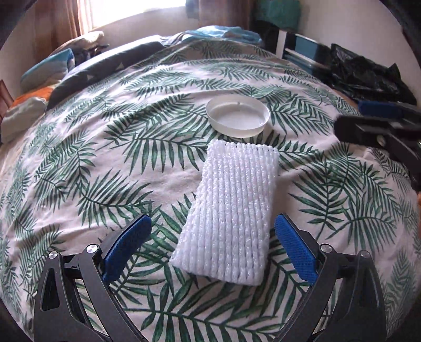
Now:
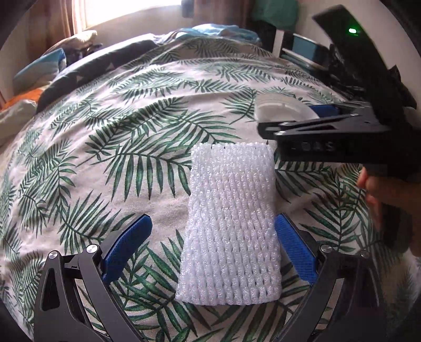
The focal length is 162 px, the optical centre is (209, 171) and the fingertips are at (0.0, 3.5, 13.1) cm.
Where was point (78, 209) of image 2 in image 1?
[98, 184]
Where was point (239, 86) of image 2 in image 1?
[239, 84]
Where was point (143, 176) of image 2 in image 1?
[157, 155]
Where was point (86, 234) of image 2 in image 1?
[105, 202]
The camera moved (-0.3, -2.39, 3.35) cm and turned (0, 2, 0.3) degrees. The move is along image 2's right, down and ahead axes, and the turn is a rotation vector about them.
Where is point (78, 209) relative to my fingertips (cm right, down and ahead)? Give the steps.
In image 1: (98, 184)
Lens distortion: too large to triangulate
Estimated depth ≈ 12.7 cm
Right of the camera ≈ -13.8 cm
Down from the camera ≈ 4.0 cm
From the fingertips = (right, down, depth) − fingertips = (-13.8, 4.0, 12.7) − (0.0, 3.5, 13.1) = (-13.8, 0.5, -0.4) cm
Would the fingertips close on that exact spot? no
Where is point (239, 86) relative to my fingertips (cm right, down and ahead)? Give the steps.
In image 1: (239, 84)
Lens distortion: too large to triangulate
Estimated depth ≈ 27.4 cm
Right of the camera ≈ 5.7 cm
Down from the camera ≈ -16.1 cm
From the fingertips = (right, down, depth) − fingertips = (5.7, -16.1, 27.4) − (0.0, 3.5, 13.1) = (5.7, -19.6, 14.3) cm
Would the fingertips close on that exact spot? no
